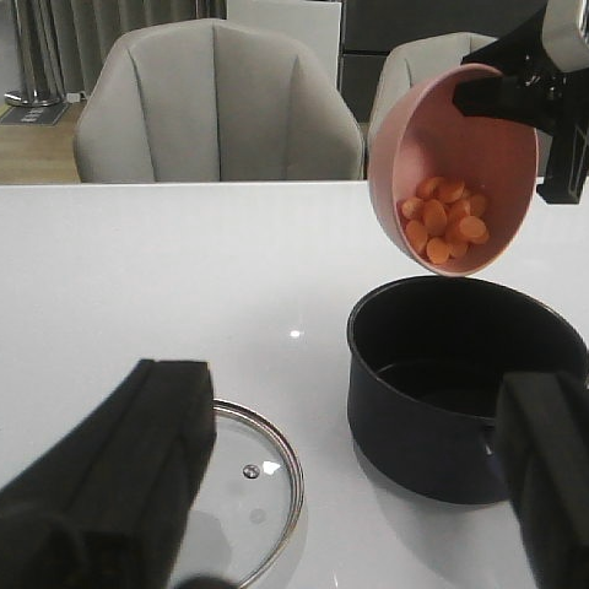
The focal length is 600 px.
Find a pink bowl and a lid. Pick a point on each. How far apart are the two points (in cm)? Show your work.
Pink bowl: at (426, 140), depth: about 41.8 cm
Lid: at (247, 508), depth: about 39.7 cm
Offset across the image: about 27.4 cm
Depth offset = 41.8 - 39.7 = 2.1 cm
Straight-line distance = sqrt(offset across the image^2 + depth offset^2) = sqrt(27.4^2 + 2.1^2) = 27.5 cm
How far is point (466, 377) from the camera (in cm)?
51.6
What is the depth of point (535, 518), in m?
0.092
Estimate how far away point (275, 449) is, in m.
0.439
